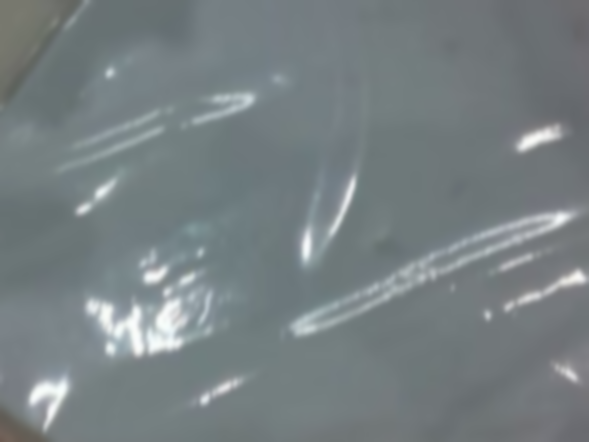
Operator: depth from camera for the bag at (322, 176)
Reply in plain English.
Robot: 29 cm or so.
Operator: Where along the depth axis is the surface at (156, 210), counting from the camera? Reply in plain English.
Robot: 28 cm.
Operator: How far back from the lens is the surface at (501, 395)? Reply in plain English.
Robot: The camera is 30 cm from the surface at (501, 395).
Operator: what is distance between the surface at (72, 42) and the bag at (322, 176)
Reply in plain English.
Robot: Around 9 cm, point to point.
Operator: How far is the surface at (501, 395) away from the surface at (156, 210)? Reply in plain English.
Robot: Around 12 cm.
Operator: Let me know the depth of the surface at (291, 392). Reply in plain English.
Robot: Somewhere near 29 cm.
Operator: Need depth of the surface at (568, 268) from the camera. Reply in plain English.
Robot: It's about 30 cm away.
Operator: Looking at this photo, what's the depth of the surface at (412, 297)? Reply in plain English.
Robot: I'd say 30 cm.
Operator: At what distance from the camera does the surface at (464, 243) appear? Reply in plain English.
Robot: 30 cm or so.
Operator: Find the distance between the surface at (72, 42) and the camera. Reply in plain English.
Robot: 28 cm or so.
